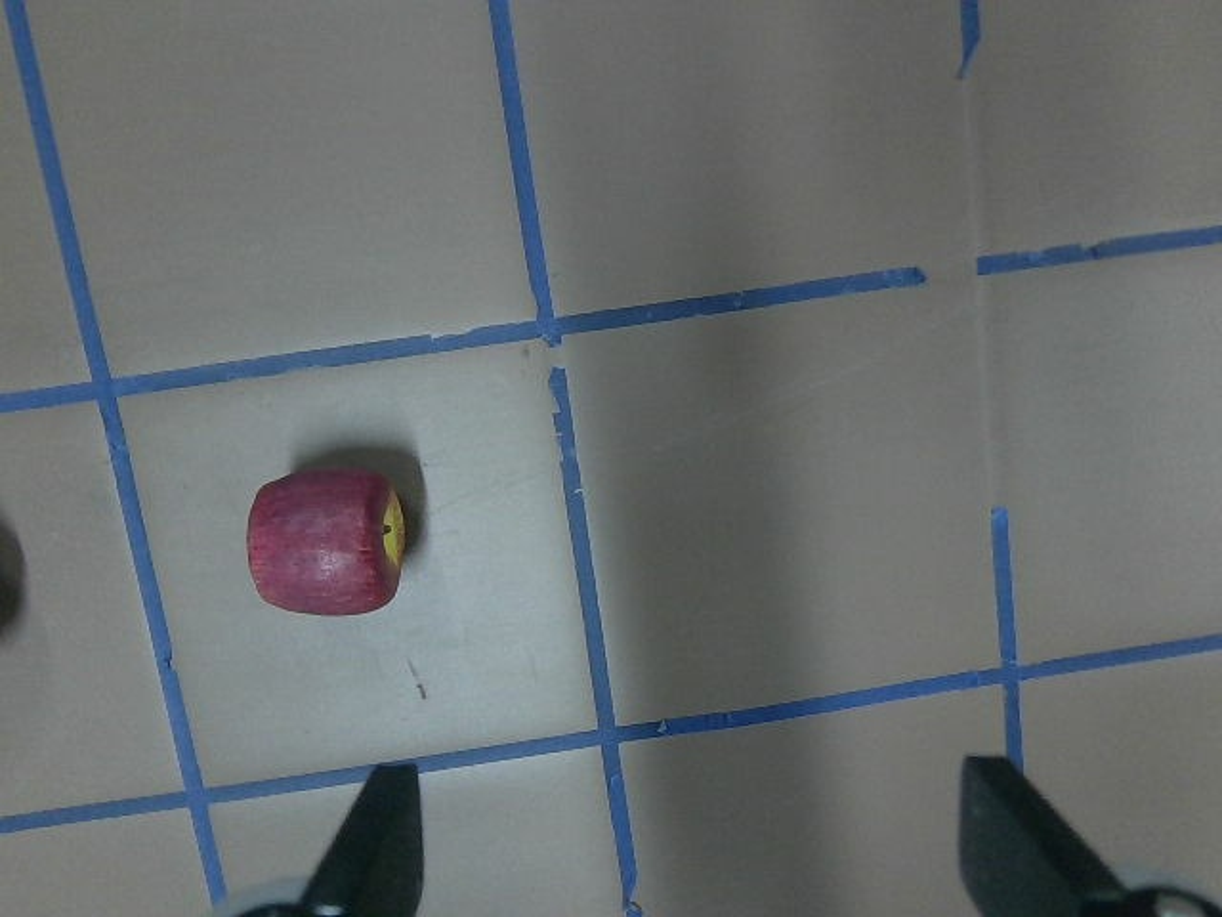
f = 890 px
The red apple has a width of 7.7 cm.
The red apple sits 42.3 cm from the camera.
